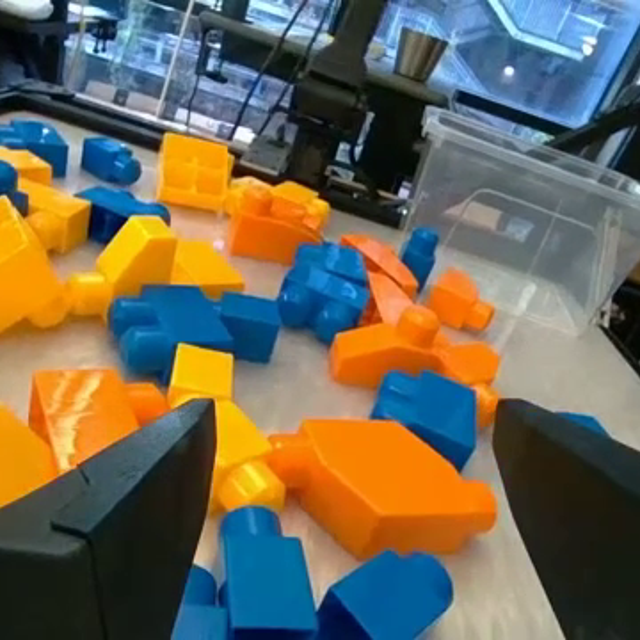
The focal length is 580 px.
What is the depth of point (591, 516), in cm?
7.6
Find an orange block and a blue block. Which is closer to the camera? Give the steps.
Orange block: at (384, 495), depth ≈ 26.7 cm
Blue block: at (429, 402), depth ≈ 34.5 cm
Compare the depths: 26.7 < 34.5
Closer to the camera: orange block
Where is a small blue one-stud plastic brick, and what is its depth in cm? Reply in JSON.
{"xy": [384, 603], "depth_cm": 21.7}
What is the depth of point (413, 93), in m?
0.955
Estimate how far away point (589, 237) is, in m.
0.567
